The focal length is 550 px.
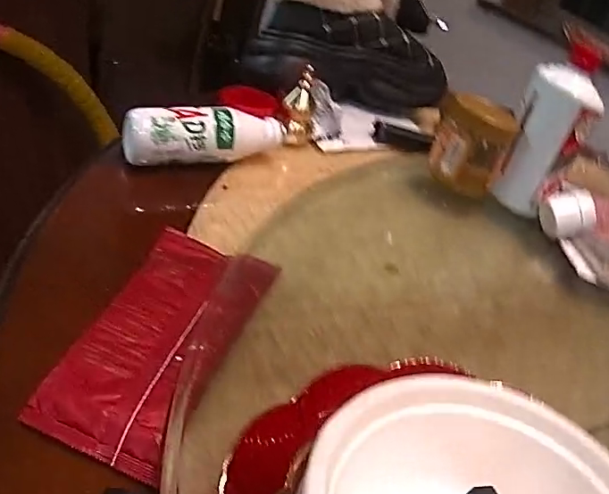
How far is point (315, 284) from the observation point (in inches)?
15.30

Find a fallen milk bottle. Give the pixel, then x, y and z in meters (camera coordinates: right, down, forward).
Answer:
[200,135], at (-0.087, -0.097, 0.457)

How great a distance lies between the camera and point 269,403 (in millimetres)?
295

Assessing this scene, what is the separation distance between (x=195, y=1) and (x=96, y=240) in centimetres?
126.0

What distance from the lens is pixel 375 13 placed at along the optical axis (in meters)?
0.620

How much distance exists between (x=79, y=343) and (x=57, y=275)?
0.257 ft

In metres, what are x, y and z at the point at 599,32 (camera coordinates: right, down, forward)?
(0.930, -0.734, 1.501)

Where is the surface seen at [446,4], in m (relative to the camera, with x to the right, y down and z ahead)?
(0.447, -0.798, 1.614)

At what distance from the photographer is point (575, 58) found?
0.471 m

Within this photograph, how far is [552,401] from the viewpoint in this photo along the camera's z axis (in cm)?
36.4

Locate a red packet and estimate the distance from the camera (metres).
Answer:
(146, 356), 0.286 metres

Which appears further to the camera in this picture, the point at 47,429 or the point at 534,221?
the point at 534,221

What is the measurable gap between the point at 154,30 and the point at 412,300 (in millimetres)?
1213

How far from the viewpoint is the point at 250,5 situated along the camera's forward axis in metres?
1.633

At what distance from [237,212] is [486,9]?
1471 mm

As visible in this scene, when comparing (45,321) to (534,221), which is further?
(534,221)

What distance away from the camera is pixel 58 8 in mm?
1036

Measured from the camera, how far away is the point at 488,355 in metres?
0.382

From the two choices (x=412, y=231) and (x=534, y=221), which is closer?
(x=412, y=231)
